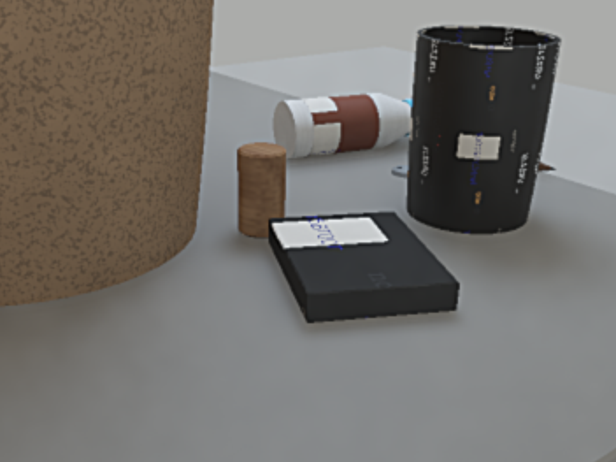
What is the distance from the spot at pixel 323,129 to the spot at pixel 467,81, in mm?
177

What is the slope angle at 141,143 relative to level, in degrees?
84

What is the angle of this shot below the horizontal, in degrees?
22

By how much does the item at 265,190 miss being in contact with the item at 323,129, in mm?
122

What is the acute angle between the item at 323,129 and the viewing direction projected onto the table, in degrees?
64

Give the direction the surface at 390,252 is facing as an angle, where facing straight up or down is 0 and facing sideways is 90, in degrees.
0

